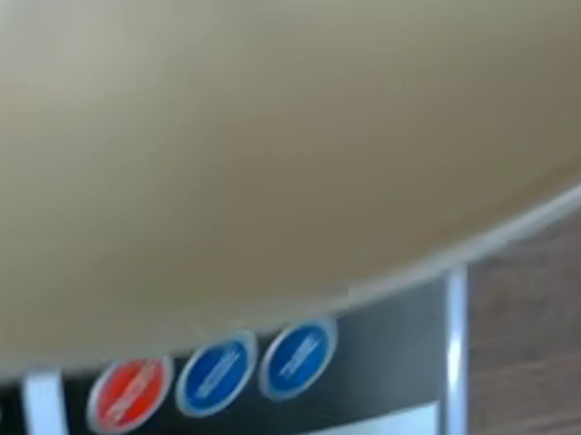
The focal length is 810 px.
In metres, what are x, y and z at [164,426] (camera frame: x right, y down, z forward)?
(-0.020, 0.034, 0.128)

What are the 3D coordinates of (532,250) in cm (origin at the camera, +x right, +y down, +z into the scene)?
(5.1, 0.7, 17.5)

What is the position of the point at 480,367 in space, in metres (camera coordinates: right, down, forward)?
(0.040, 0.031, 0.172)

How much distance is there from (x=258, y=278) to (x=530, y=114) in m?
0.024

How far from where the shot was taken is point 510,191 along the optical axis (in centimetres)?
4.8

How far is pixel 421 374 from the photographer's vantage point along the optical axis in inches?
5.74

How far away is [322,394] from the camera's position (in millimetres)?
139

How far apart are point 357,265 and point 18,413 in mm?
91

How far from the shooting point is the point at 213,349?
0.129 m

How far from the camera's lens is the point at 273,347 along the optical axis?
0.437 feet

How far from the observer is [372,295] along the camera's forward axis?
0.042m

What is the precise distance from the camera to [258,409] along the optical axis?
0.441ft

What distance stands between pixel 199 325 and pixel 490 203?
19mm

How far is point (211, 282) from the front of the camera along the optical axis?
1.73 inches

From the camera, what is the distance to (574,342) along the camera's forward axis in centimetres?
18.2
